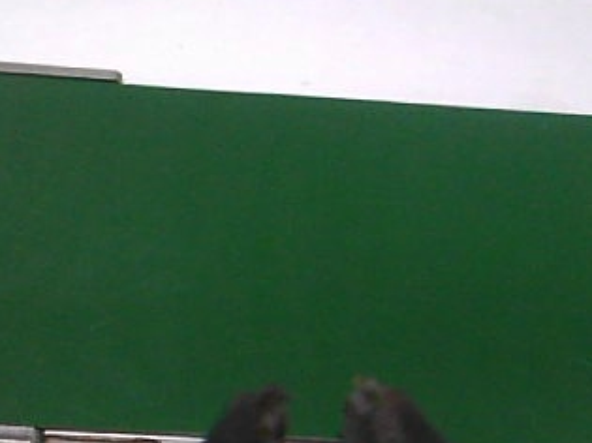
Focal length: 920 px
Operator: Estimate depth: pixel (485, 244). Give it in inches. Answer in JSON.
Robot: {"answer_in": 13}
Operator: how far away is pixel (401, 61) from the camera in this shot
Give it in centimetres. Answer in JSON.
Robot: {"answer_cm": 49}
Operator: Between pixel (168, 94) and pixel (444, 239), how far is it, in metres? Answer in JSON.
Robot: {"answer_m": 0.12}
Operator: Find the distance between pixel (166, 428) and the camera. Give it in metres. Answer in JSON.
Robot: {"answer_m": 0.27}
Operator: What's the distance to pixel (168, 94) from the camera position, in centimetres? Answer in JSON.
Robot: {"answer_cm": 36}
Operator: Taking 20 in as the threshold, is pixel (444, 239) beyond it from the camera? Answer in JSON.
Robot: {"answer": false}
